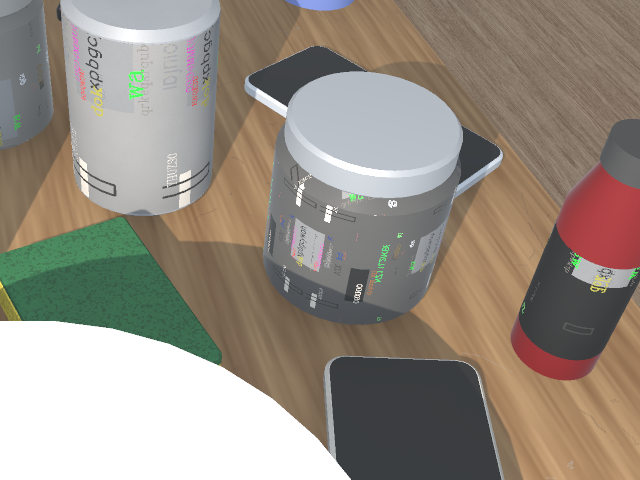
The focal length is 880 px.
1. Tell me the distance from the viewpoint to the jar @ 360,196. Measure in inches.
14.6 in.
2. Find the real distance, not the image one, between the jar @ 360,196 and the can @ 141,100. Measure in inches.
4.6 in.
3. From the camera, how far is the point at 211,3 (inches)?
16.3 in.
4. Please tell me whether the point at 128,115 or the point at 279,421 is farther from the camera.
The point at 128,115.
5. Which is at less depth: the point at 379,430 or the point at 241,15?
The point at 379,430.
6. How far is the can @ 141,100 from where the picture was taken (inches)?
16.1 in.
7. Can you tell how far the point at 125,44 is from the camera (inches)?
15.3 in.
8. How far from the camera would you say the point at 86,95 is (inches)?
16.3 in.
